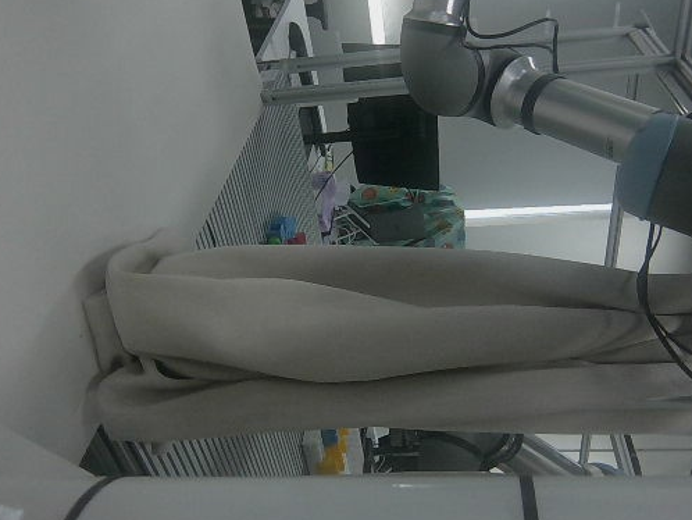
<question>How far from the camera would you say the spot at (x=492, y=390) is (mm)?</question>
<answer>Approx. 696 millimetres</answer>
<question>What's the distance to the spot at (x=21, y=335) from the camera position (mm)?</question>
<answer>Approx. 632 millimetres</answer>
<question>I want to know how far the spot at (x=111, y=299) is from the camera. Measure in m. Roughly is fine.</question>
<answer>Approx. 0.70 metres</answer>
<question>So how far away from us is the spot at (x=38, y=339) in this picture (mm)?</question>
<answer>Approx. 659 millimetres</answer>
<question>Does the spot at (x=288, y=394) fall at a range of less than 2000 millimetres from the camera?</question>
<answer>Yes</answer>
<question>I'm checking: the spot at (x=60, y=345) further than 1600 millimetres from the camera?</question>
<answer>No</answer>
